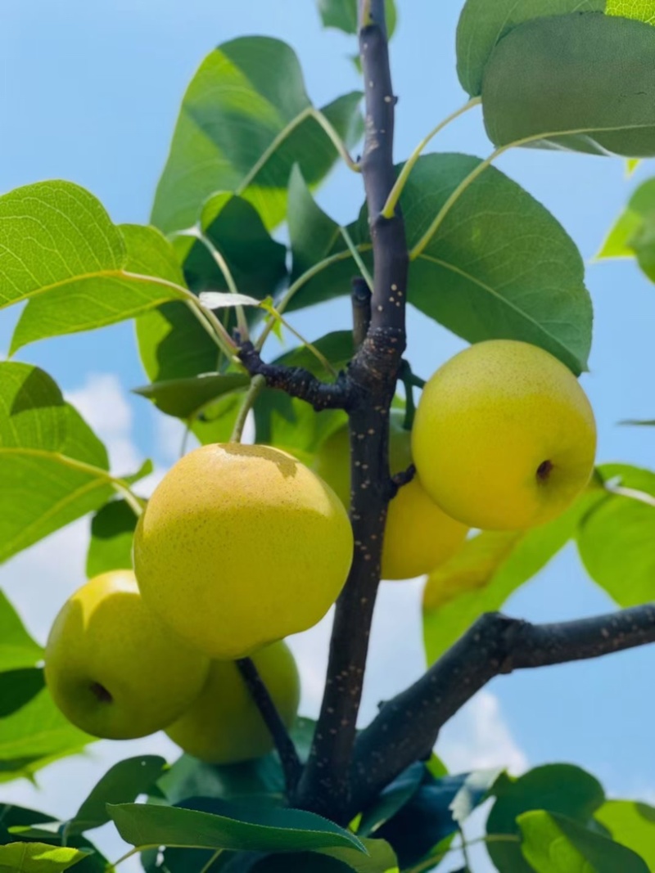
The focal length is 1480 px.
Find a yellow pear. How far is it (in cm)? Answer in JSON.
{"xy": [242, 548], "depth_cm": 46.5}
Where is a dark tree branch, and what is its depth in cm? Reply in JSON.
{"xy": [272, 722], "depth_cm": 58.1}
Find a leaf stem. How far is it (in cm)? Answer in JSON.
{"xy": [417, 155], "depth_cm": 56.2}
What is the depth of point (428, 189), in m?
0.583
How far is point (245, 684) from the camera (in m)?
0.595
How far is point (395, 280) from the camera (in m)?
0.539
